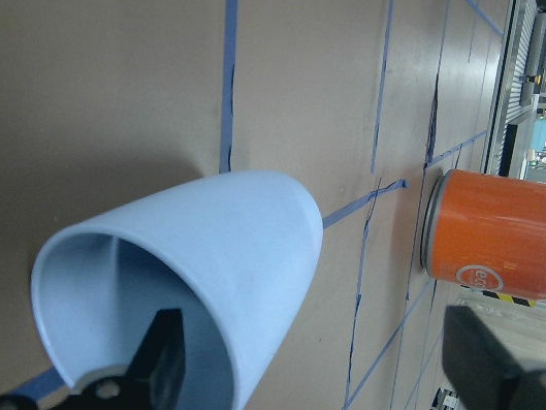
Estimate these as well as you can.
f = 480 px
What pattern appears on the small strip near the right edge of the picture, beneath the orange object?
The strip has black and yellow diagonal stripes.
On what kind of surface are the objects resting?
A brown surface marked with blue tape
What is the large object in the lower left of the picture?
It is a pale blue cup with its open end facing the camera.
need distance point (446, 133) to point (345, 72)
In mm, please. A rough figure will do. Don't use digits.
Four hundred fifty millimetres
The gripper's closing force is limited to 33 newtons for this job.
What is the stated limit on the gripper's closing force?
The closing force is limited to 33 newtons.
